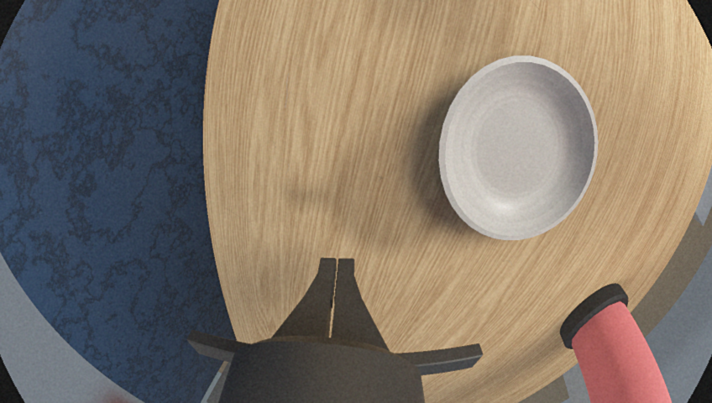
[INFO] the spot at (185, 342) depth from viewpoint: 55.0 cm
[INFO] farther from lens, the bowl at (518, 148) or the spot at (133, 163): The spot at (133, 163)
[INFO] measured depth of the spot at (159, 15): 23.1 cm
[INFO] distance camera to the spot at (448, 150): 10.6 cm
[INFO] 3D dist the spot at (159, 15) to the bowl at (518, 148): 54.5 cm
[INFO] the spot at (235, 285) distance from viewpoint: 20.9 cm
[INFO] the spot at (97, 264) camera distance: 24.8 cm
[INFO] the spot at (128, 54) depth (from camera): 21.6 cm
